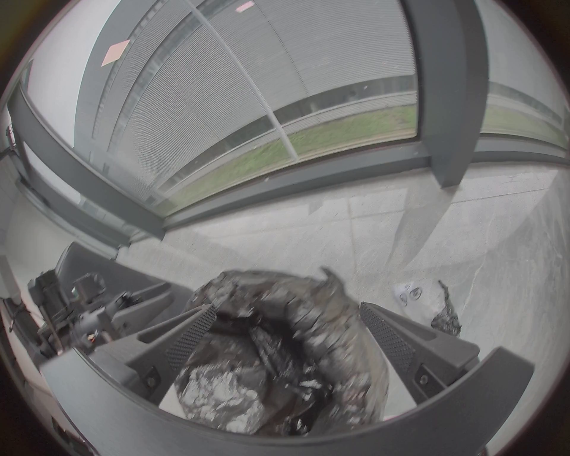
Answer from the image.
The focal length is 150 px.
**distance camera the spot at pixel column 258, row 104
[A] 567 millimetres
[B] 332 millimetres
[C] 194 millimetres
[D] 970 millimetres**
[B]

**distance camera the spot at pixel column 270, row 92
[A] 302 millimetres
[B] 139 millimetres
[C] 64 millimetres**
[A]

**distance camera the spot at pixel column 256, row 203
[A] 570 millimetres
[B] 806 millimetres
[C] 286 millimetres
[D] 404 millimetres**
[A]

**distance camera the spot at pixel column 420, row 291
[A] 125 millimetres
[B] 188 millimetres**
[B]

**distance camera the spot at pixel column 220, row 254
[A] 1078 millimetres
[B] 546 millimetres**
[B]

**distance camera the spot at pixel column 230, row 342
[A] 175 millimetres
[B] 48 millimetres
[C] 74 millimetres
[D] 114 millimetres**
[A]

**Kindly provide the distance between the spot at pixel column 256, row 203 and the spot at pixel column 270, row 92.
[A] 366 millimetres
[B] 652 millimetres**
[A]

